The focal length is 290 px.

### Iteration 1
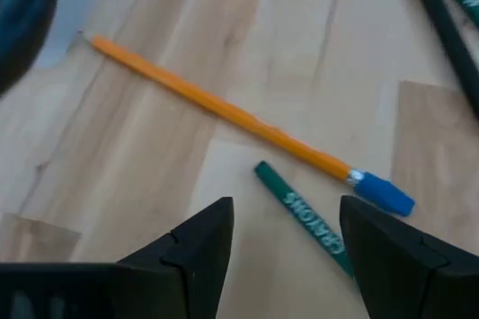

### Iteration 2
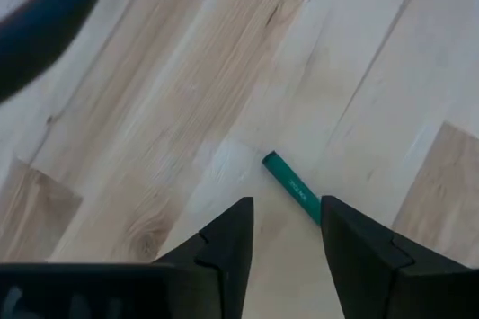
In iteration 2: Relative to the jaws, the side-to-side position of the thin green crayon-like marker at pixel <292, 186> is 0.004 m to the right.
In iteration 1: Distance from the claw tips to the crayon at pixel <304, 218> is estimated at 0.017 m.
